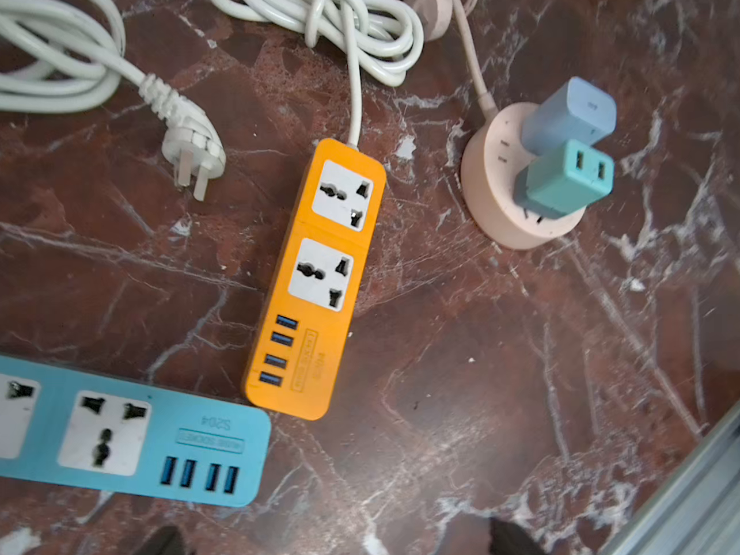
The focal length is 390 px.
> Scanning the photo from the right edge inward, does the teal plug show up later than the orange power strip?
no
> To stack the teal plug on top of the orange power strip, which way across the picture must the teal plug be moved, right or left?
left
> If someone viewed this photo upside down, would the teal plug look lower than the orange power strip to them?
yes
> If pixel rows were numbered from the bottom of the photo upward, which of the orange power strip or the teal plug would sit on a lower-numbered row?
the orange power strip
